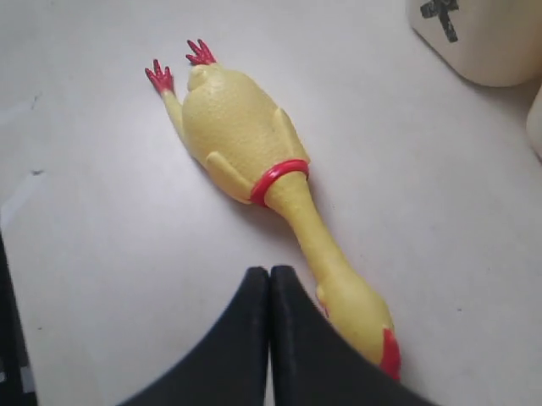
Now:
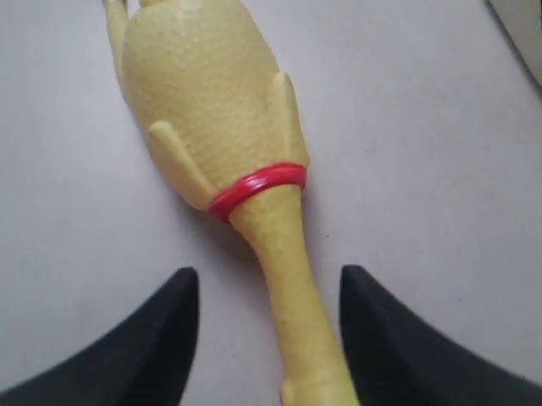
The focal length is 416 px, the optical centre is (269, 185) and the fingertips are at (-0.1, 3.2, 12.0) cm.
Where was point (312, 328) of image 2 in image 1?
[325, 249]
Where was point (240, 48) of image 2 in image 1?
[251, 100]
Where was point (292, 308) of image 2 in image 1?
[312, 240]
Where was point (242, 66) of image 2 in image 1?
[254, 109]
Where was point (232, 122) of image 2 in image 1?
[253, 142]
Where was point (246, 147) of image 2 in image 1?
[265, 154]
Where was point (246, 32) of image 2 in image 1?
[252, 90]
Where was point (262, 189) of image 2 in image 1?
[279, 176]
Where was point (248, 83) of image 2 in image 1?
[259, 118]
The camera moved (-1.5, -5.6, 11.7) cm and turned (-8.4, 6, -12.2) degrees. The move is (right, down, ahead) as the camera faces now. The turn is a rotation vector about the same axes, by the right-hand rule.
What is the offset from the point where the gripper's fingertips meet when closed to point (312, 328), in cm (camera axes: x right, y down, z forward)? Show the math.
Match in image 1: (325, 249)
Lens distortion: small
Without the rotation = (325, 249) rotated by (8.4, -6, 12.2) degrees = (273, 193)
Shift in y = 193 − 328 = -135 px
Pixels from centre = 193 − 185 = 8 px
Depth = (focal length × move down − pixels from centre × move ahead) / shift = (416 × (-5.6) − 8 × 11.7) / (-135) = (-2329.6 − 93.6) / (-135) = -2423.2 / (-135) = 17.9 cm
Right of the camera = (x − centre x) × depth / focal length = (312 − 269) × 17.9 / 416 = 1.9 cm
Down from the camera = (y − centre y) × depth / focal length = (328 − 185) × 17.9 / 416 = 6.2 cm
Offset = (right, down, depth) − fingertips = (1.9, 6.2, 17.9) − (-0.1, 3.2, 12.0) = (2.0, 3.0, 5.9) cm
Is that point where the fingertips would close? no
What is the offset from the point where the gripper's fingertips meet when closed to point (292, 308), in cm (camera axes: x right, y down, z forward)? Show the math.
Match in image 1: (312, 240)
Lens distortion: small
Without the rotation = (312, 240) rotated by (8.4, -6, 12.2) degrees = (262, 182)
Shift in y = 182 − 308 = -126 px
Pixels from centre = 182 − 185 = -3 px
Depth = (focal length × move down − pixels from centre × move ahead) / shift = (416 × (-5.6) − (-3) × 11.7) / (-126) = (-2329.6 − (-35.1)) / (-126) = -2294.5 / (-126) = 18.2 cm
Right of the camera = (x − centre x) × depth / focal length = (292 − 269) × 18.2 / 416 = 1.0 cm
Down from the camera = (y − centre y) × depth / focal length = (308 − 185) × 18.2 / 416 = 5.4 cm
Offset = (right, down, depth) − fingertips = (1.0, 5.4, 18.2) − (-0.1, 3.2, 12.0) = (1.1, 2.2, 6.2) cm
Is that point where the fingertips would close? no
